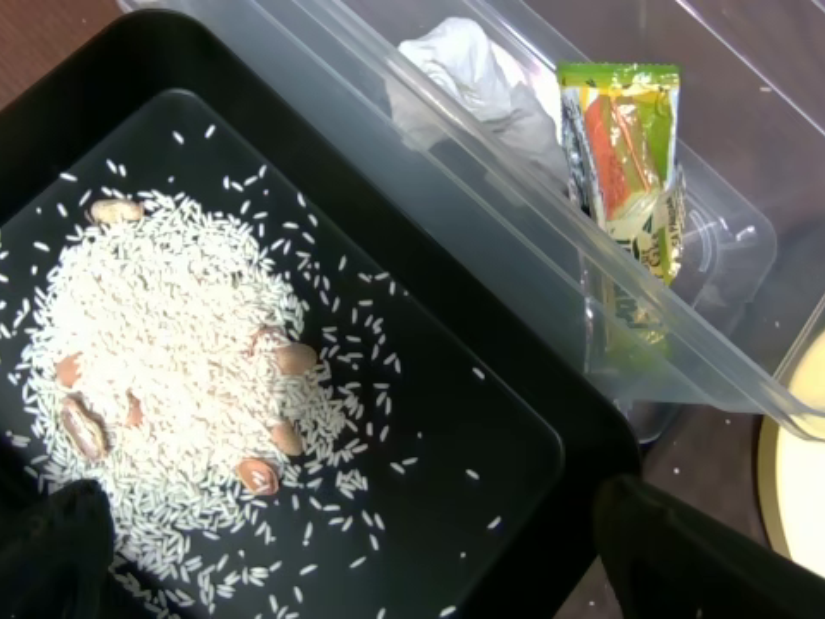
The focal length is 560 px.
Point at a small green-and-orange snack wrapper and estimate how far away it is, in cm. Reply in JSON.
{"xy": [623, 147], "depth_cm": 24.5}
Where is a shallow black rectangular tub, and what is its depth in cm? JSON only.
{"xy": [483, 465], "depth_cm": 24.2}
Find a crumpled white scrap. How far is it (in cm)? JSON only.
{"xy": [476, 69], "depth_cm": 23.4}
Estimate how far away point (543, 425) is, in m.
0.25
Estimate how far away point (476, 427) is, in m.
0.24
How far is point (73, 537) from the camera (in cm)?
8.2
